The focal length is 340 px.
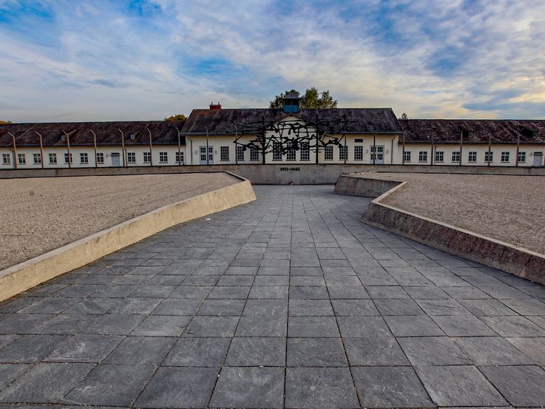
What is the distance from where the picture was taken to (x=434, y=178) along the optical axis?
17645mm

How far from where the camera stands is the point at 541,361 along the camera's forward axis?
8.41ft

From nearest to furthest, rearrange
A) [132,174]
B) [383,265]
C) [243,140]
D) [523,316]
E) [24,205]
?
1. [523,316]
2. [383,265]
3. [24,205]
4. [132,174]
5. [243,140]

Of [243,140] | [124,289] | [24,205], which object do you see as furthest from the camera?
[243,140]

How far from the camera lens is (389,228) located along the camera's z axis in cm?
764

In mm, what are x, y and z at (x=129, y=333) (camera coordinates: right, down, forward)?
(-1287, 1165, 3172)

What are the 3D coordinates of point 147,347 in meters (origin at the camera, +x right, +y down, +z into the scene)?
(-1.04, 1.19, 2.92)

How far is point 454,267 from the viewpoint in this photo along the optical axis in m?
4.95

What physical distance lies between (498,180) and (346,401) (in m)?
19.1

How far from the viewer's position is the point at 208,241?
22.5ft

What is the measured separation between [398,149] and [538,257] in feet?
124

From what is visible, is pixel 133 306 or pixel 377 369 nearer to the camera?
pixel 377 369

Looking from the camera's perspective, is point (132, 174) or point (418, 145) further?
point (418, 145)

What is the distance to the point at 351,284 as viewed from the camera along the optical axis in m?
4.33

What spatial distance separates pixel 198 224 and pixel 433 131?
130ft

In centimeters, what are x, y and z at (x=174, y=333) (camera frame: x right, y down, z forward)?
(-89, 116, 315)

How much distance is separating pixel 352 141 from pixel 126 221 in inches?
1401

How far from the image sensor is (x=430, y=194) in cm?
1064

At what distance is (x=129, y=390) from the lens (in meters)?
2.38

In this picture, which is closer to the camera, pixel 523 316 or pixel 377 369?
pixel 377 369

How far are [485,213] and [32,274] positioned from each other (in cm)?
821

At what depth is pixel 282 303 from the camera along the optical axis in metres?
3.77

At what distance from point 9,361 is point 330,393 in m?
2.48
